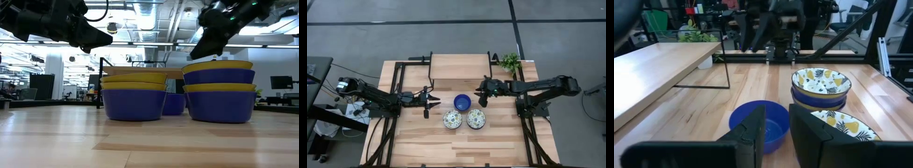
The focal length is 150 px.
[INFO] the blue bowl at (x=775, y=123) fingertip range: 22.6 centimetres
